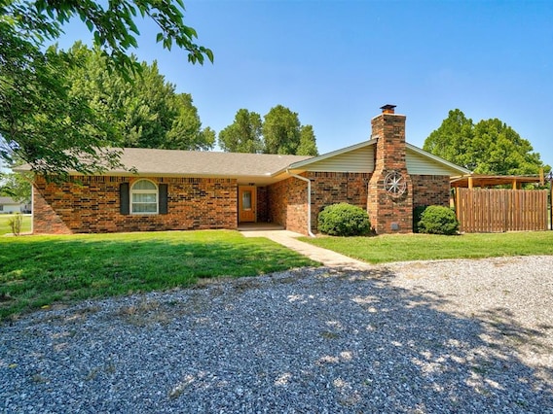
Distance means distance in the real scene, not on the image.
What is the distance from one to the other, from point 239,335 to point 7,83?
188 inches

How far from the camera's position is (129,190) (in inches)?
520

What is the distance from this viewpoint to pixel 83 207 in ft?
42.2

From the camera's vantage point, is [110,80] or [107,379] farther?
[110,80]

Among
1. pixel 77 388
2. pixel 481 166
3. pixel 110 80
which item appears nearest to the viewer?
pixel 77 388

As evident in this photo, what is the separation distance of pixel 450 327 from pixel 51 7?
15.4ft

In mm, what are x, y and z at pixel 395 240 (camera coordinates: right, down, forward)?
(3814, 1072, 10086)

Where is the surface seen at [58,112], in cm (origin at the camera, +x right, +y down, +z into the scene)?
(-336, -147, 507)

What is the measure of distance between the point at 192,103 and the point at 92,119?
1288 inches

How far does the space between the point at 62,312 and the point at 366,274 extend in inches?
177

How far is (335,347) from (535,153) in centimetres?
3979

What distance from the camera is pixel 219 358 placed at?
8.83 ft

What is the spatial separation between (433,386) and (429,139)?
132ft

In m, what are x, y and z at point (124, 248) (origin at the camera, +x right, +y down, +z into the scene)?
(-3.96, 1.08, 8.46)

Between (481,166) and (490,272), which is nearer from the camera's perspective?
(490,272)

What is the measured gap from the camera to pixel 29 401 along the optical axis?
6.94ft

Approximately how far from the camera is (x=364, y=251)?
317 inches

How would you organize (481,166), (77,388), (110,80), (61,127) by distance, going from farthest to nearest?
1. (481,166)
2. (110,80)
3. (61,127)
4. (77,388)

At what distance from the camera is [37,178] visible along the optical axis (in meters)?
12.6

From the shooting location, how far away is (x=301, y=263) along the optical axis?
6525 mm

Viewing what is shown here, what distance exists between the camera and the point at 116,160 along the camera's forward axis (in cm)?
658

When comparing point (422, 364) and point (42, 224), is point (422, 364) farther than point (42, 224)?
No

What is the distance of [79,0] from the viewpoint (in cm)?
258
